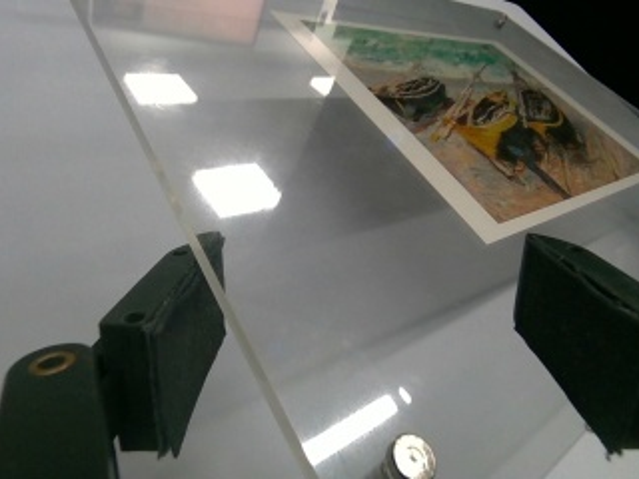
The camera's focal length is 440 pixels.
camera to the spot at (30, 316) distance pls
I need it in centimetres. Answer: That's 12.1 cm.
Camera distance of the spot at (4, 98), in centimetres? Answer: About 16.1 cm from the camera.
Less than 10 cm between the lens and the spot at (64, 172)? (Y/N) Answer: N.
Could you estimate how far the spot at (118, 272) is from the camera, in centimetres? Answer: Its depth is about 13.9 cm.
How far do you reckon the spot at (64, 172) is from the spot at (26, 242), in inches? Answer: Around 1.2 in.
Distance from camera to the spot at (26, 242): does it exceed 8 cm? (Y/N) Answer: Y.
